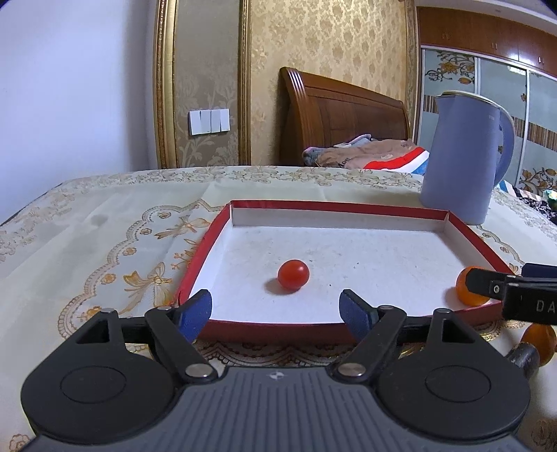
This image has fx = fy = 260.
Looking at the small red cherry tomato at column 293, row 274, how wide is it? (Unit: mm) That'd be about 29 millimetres.
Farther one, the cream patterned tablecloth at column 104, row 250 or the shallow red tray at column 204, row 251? The cream patterned tablecloth, it's more distant.
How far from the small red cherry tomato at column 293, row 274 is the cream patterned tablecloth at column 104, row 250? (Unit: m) Roughly 0.234 metres.
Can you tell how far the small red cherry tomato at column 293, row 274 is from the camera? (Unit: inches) I'd say 8.8 inches.
